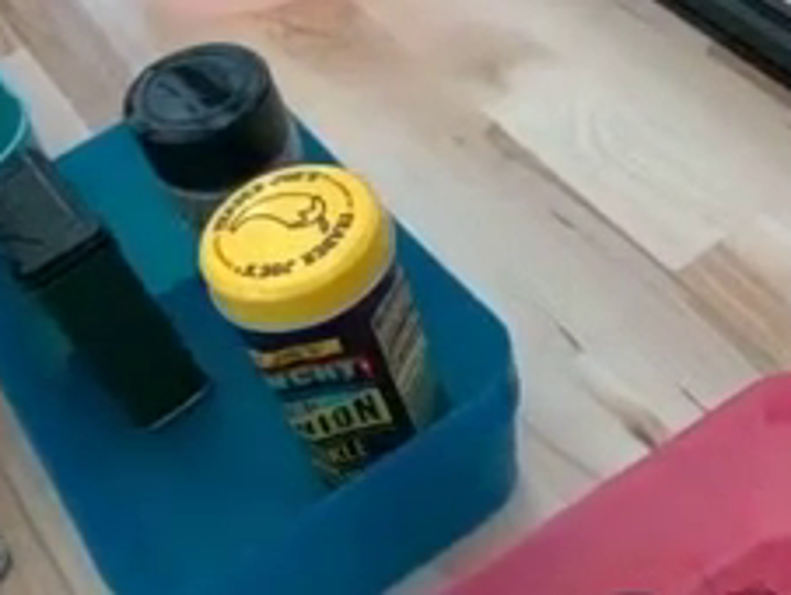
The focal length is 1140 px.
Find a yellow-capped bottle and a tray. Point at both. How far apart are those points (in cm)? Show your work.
Yellow-capped bottle: pixel (295, 250), depth ~ 28.3 cm
Tray: pixel (250, 554), depth ~ 29.4 cm
Difference across the image ~ 7.8 cm
Depth difference = 29.4 - 28.3 = 1.1 cm
Total distance = sqrt(difference across the image**2 + depth difference**2) = sqrt(7.8**2 + 1.1**2) = 7.9 cm
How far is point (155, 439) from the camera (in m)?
0.400
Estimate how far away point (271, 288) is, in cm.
27.8
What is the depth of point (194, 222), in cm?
35.4
